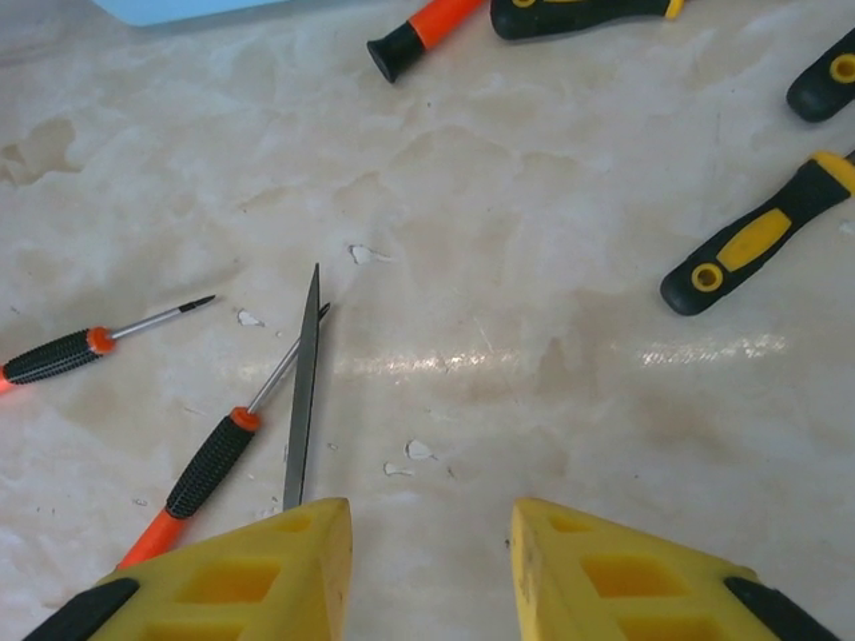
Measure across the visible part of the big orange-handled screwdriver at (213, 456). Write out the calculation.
Actual size ≈ 1.3 cm
Endpoints: (200, 447), (230, 469)
Size in the image = √((230 - 200)² + (469 - 447)²) = 37 px
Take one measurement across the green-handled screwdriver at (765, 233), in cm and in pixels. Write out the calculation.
Actual size ≈ 1.3 cm
Endpoints: (749, 213), (778, 248)
Size in the image = √((778 - 749)² + (248 - 213)²) = 45 px
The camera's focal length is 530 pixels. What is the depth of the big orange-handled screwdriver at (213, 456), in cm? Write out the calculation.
Distance = focal length × actual size / size in the image = 530 × 1.3 / 37 = 18.6 cm
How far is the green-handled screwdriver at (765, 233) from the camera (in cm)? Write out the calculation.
Distance = focal length × actual size / size in the image = 530 × 1.3 / 45 = 15.3 cm
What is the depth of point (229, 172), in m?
0.206
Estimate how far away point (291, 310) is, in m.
0.196
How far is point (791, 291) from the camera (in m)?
0.159
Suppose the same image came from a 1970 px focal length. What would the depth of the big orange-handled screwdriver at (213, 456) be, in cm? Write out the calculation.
Distance = focal length × actual size / size in the image = 1970 × 1.3 / 37 = 69.2 cm
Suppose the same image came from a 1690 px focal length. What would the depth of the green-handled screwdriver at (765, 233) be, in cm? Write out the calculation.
Distance = focal length × actual size / size in the image = 1690 × 1.3 / 45 = 48.8 cm
